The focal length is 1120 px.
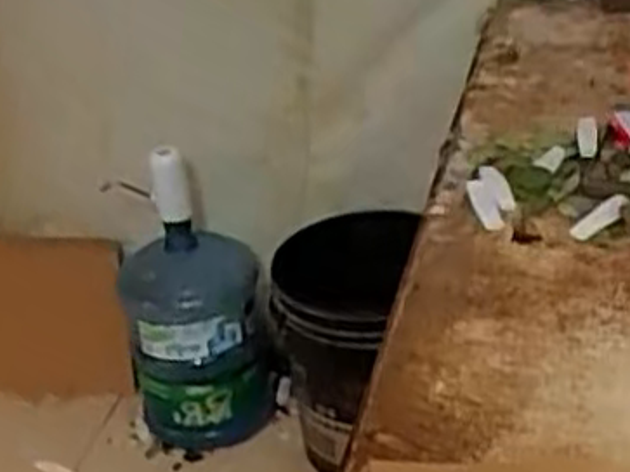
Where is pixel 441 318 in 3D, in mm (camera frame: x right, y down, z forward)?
(117, 76, 1037)

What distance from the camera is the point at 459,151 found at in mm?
1257

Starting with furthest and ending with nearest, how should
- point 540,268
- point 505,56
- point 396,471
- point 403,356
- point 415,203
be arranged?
point 415,203 > point 505,56 > point 540,268 > point 403,356 > point 396,471

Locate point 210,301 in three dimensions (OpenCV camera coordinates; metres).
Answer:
(-0.179, 0.112, 1.919)

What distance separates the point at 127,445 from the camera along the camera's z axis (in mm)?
2071

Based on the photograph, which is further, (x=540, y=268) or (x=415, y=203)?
(x=415, y=203)

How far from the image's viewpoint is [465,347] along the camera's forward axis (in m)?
0.999

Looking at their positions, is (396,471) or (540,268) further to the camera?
(540,268)

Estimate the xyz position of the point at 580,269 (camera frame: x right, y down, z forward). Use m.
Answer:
(0.257, 0.033, 1.091)

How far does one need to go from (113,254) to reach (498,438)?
4.237 feet

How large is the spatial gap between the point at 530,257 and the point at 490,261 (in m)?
0.039

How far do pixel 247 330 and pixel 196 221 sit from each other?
20.9 cm

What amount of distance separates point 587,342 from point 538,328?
0.044 m

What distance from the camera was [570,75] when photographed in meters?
1.471

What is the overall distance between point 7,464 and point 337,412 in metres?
0.703

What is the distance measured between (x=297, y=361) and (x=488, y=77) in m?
0.694

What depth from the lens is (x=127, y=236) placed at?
1.968 m

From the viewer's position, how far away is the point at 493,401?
94.2 centimetres

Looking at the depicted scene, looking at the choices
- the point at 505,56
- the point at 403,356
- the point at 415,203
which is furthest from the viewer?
the point at 415,203

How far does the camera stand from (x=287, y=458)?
1.931 m

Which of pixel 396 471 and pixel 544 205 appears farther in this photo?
pixel 544 205

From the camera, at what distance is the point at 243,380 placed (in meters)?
1.951

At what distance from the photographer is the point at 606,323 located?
39.52 inches
